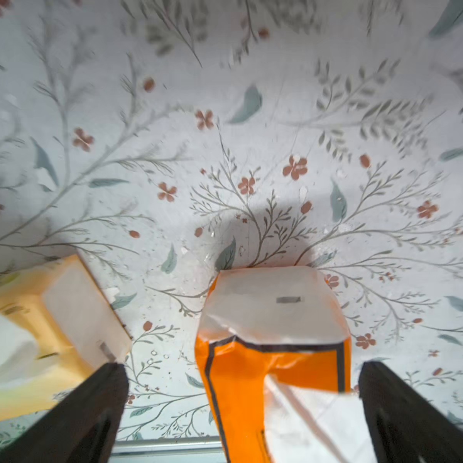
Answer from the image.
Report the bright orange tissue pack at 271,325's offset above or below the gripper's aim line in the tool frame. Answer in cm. It's 2.6cm down in the gripper's frame.
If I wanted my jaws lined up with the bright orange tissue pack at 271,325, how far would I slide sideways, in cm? Should be 1.3cm right.
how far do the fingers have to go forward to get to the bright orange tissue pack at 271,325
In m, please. I'd say 0.048m.
